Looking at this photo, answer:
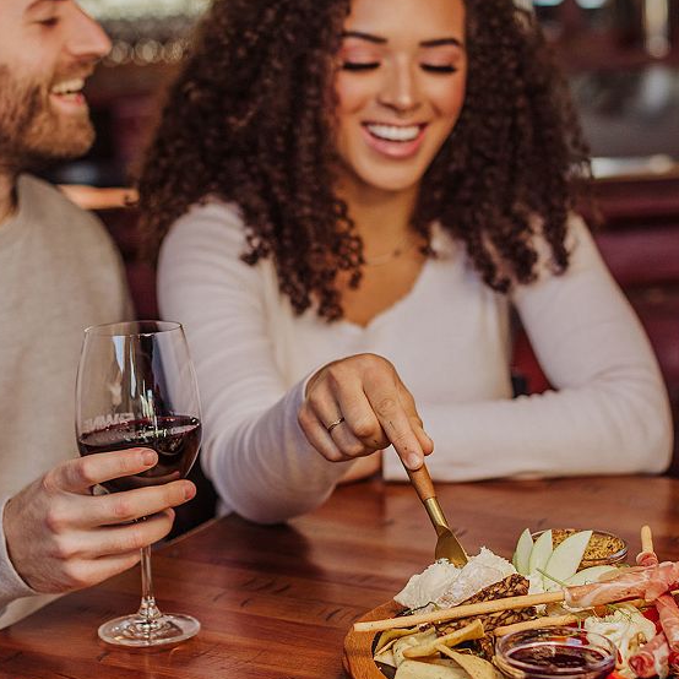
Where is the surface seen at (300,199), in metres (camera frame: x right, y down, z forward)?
(-0.06, -0.20, 2.02)

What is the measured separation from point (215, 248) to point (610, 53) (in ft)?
14.3

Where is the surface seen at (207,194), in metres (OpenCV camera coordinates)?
(-0.19, -0.21, 2.06)

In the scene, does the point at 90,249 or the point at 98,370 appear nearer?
the point at 98,370

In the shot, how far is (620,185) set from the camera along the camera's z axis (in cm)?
333

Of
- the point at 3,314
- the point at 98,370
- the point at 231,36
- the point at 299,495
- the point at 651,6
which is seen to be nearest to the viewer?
the point at 98,370

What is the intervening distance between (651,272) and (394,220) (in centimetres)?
142

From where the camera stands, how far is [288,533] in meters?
1.53

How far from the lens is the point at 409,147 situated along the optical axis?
6.53 ft

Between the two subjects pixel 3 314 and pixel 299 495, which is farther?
pixel 3 314

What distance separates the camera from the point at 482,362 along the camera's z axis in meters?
2.10

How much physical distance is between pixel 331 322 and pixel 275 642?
2.82 ft

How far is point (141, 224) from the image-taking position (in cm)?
215

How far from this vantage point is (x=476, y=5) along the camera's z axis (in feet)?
7.06

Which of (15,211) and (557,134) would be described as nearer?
(15,211)

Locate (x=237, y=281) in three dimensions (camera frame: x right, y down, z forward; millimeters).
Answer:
(-140, -80, 1928)

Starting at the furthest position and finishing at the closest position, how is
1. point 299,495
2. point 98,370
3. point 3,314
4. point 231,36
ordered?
point 231,36 → point 3,314 → point 299,495 → point 98,370

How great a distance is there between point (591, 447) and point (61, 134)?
807 millimetres

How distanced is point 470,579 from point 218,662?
0.24m

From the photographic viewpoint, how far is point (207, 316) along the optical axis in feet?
6.04

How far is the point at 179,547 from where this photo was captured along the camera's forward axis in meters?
1.48

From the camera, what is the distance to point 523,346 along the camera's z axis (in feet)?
10.7

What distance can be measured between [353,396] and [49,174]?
363 centimetres
